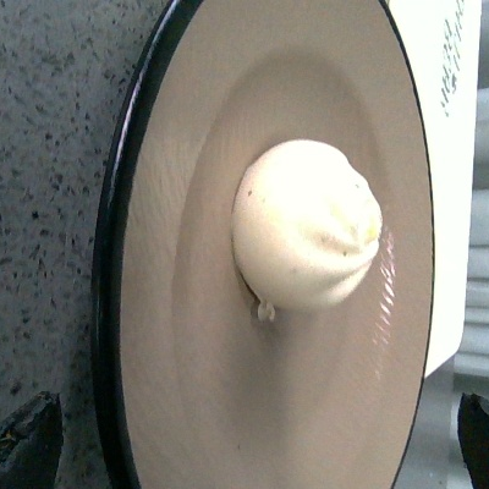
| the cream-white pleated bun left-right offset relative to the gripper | right by 20mm |
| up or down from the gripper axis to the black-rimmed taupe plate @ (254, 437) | down |
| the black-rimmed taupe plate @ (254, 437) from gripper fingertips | 82mm |
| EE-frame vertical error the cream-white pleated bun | up by 20mm |
